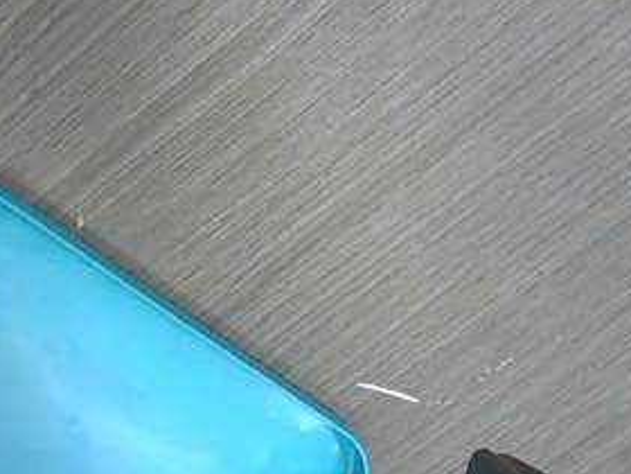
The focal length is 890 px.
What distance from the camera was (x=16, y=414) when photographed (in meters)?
0.303

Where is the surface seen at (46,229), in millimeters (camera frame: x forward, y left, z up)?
(281, 87, 3)

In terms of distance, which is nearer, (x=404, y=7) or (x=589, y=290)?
(x=404, y=7)

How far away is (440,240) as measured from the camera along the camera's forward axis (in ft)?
1.021

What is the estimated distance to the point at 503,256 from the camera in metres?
0.316

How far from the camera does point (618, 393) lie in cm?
33.5

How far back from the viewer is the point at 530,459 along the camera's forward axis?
337 mm

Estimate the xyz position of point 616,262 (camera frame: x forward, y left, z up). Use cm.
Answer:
(32.2, -10.5, -1.0)

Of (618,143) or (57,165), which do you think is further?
(618,143)

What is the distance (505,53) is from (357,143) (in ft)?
0.179

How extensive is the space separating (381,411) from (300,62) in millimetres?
127

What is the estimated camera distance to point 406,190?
0.305 metres

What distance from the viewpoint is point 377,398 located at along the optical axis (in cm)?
32.2

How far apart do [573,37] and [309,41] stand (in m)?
0.085

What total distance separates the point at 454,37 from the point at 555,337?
112 millimetres

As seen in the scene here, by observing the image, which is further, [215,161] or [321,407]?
[321,407]

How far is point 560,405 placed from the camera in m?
0.333

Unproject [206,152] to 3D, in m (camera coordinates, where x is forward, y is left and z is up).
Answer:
(0.292, 0.036, 0.027)

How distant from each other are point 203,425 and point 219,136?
0.338ft

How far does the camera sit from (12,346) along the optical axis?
297 mm

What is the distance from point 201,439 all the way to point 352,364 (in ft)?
0.201
